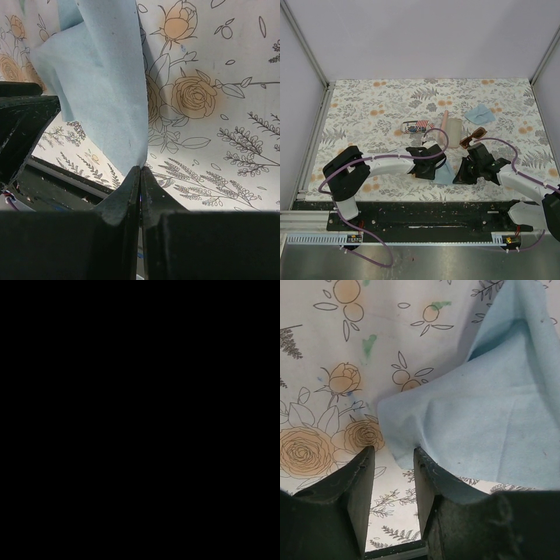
Q: Does the end effector need a leftward or rightward shift to align with the blue cloth near column 489, row 415?
A: right
Q: What's the camera depth reading for the blue cloth near column 489, row 415 (cm)? Digits only.
A: 14.0
